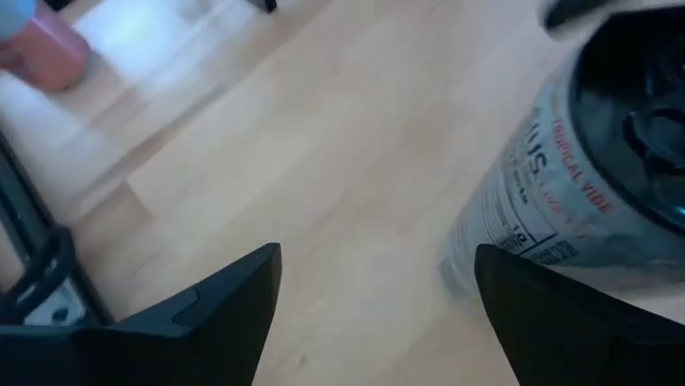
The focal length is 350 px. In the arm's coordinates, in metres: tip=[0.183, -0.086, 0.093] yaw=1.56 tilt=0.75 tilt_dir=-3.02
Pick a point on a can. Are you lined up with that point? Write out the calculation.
Can: pixel (576, 203)
Where the gripper would land, going straight down: (385, 297)
Gap right in the picture ≈ 0.044 m
Gap up in the picture ≈ 0.002 m
Picture right, in the arm's axes = (cos(yaw), sin(yaw)) = (cos(1.56), sin(1.56)) = (0.011, 1.000)
Picture up, in the arm's axes = (-sin(yaw), cos(yaw)) = (-1.000, 0.011)
Move = gap right × picture right + gap up × picture up = 0.044 × (0.011, 1.000) + 0.002 × (-1.000, 0.011) = (-0.002, 0.044) m
Target = tip + move = (0.183, -0.086) + (-0.002, 0.044) = (0.181, -0.042) m
Length of the move = √((-0.002)² + 0.044²) = 0.044 m
Lined up (within 0.02 m)? 0.044 ≥ 0.02, so no
